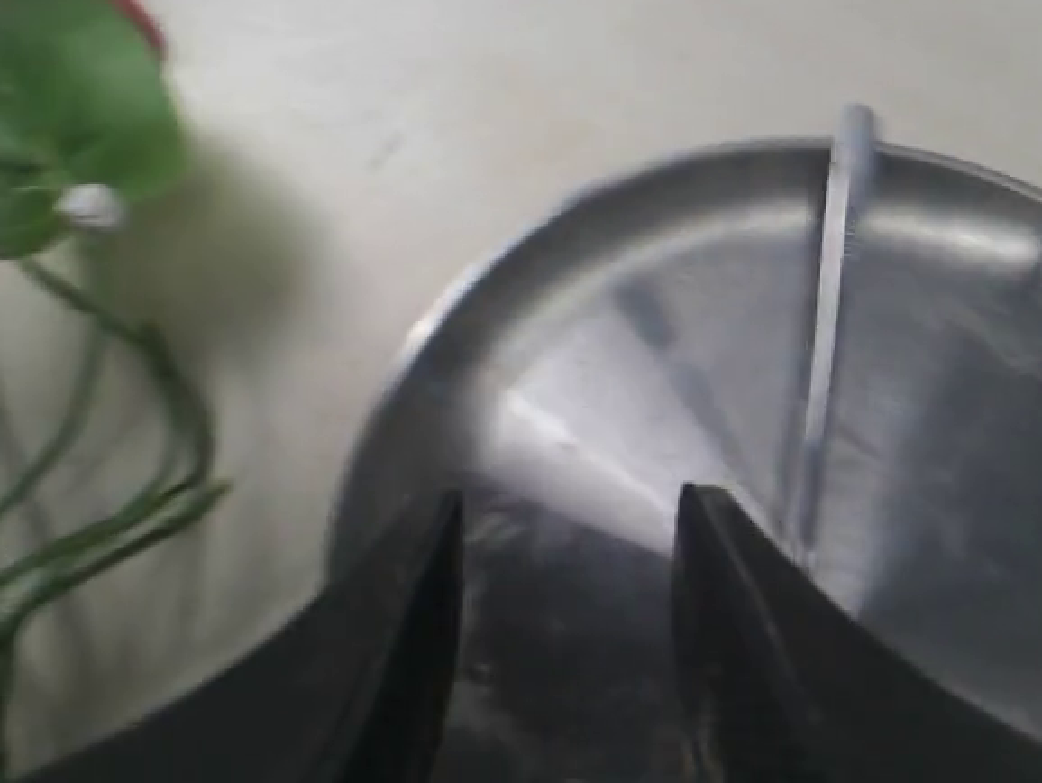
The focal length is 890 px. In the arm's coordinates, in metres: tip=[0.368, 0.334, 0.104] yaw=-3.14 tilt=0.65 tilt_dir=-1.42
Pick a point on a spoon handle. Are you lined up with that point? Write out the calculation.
Spoon handle: pixel (824, 341)
Where the gripper would land if lowered vertically: (609, 559)
Offset right in the picture ≈ 0.057 m
Offset up in the picture ≈ 0.057 m
Picture right, in the arm's axes = (cos(yaw), sin(yaw)) = (cos(-3.14), sin(-3.14)) = (-1.000, -0.002)
Picture up, in the arm's axes = (-sin(yaw), cos(yaw)) = (0.002, -1.000)
Move = offset right · picture right + offset up · picture up = 0.057 · (-1.000, -0.002) + 0.057 · (0.002, -1.000) = (-0.057, -0.057) m
Goal = tip + move = (0.368, 0.334) + (-0.057, -0.057) = (0.311, 0.277) m
Length of the move = √((-0.057)² + (-0.057)²) = 0.081 m
Lined up (within 0.02 m)? 0.081 ≥ 0.02, so no
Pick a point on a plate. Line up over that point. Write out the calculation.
Plate: pixel (1010, 386)
Where the gripper would land if lowered vertically: (609, 559)
Offset right in the picture ≈ 0.105 m
Offset up in the picture ≈ 0.045 m
Picture right, in the arm's axes = (cos(yaw), sin(yaw)) = (cos(-3.14), sin(-3.14)) = (-1.000, -0.002)
Picture up, in the arm's axes = (-sin(yaw), cos(yaw)) = (0.002, -1.000)
Move = offset right · picture right + offset up · picture up = 0.105 · (-1.000, -0.002) + 0.045 · (0.002, -1.000) = (-0.105, -0.045) m
Goal = tip + move = (0.368, 0.334) + (-0.105, -0.045) = (0.263, 0.289) m
Length of the move = √((-0.105)² + (-0.045)²) = 0.114 m
Already lined up (within 0.02 m)? 0.114 ≥ 0.02, so no
